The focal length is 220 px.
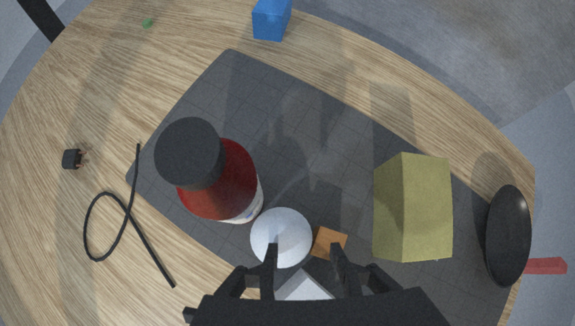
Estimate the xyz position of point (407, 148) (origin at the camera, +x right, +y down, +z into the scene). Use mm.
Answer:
(157, -19, 264)

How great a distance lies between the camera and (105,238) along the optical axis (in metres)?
0.209

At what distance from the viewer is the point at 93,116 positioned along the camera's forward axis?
255mm

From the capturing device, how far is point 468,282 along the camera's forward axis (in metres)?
0.213

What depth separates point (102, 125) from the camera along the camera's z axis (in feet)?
0.826

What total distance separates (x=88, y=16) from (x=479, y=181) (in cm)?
94.4

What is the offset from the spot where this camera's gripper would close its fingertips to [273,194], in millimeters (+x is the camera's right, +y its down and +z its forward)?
(-28, -35, 72)

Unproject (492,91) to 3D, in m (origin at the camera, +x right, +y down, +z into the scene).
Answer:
(0.540, -0.187, 0.394)

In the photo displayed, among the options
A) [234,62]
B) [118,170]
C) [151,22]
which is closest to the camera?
[118,170]

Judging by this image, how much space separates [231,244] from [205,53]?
10.52 inches

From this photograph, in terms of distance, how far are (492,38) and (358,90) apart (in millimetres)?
391

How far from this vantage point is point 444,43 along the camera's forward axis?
387 millimetres

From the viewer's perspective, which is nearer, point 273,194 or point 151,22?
point 273,194

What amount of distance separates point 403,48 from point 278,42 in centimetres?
37.3

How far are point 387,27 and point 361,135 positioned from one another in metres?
0.382

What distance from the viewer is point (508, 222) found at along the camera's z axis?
23.6 centimetres

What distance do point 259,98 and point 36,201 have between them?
428mm

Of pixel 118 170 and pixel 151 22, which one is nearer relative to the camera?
pixel 118 170

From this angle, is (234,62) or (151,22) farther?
(151,22)

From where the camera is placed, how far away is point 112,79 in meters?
0.277

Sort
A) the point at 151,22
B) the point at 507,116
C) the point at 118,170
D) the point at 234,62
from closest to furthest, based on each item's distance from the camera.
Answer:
the point at 118,170 → the point at 234,62 → the point at 151,22 → the point at 507,116

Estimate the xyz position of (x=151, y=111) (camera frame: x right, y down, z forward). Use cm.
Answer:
(-18.5, -7.0, 26.2)

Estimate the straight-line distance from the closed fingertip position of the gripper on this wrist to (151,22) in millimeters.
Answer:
450

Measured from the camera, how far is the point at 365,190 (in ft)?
0.801

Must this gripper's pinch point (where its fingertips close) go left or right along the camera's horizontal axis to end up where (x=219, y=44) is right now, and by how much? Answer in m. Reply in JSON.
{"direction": "left", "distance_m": 0.118}

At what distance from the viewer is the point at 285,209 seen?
7.68 inches
